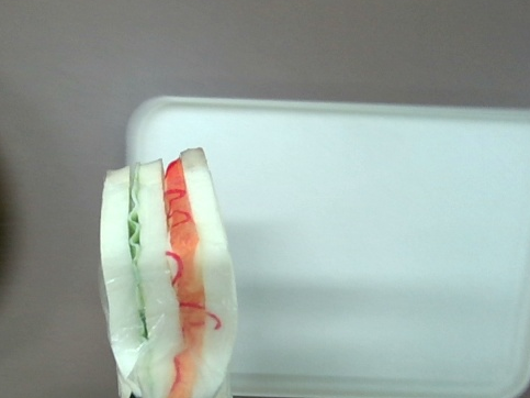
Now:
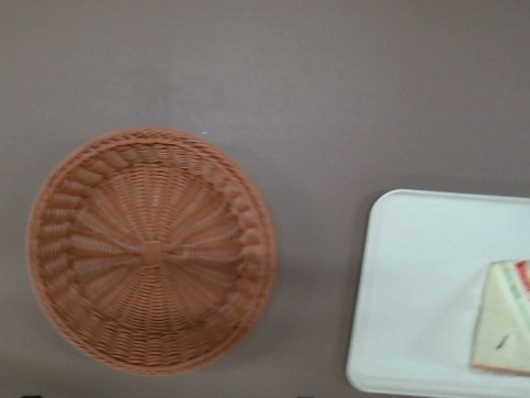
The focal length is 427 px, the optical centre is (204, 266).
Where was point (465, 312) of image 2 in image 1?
[286, 270]
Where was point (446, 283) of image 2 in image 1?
[254, 229]
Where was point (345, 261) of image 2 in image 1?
hidden
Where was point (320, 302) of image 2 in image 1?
[87, 267]
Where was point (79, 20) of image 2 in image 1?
out of view
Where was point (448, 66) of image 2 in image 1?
out of view
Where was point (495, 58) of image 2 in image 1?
out of view
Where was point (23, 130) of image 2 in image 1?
out of view
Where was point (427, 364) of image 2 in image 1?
[244, 346]
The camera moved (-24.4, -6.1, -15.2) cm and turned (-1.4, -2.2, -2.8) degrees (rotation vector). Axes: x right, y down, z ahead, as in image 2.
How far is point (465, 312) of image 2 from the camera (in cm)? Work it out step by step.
Same point in image 1: (286, 270)
Lens distortion: small
With the camera's turn undone = (286, 270) rotated by (1.4, 2.2, 2.8) degrees = (303, 264)
Parallax in x = 303 - 465 = -162 px
Pixels from centre = 303 - 204 = 99 px
Depth = (focal length * move right - pixels from centre * move ahead) / parallax = (427 * (-24.4) - 99 * (-15.2)) / (-162) = (-10418.8 - (-1504.8)) / (-162) = -8914 / (-162) = 55.0 cm
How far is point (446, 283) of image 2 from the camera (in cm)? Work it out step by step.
Same point in image 1: (254, 229)
Lens distortion: small
With the camera's turn undone = (254, 229) rotated by (1.4, 2.2, 2.8) degrees = (273, 221)
Parallax in x = 273 - 446 = -173 px
Pixels from centre = 273 - 204 = 69 px
Depth = (focal length * move right - pixels from centre * move ahead) / parallax = (427 * (-24.4) - 69 * (-15.2)) / (-173) = (-10418.8 - (-1048.8)) / (-173) = -9370 / (-173) = 54.2 cm
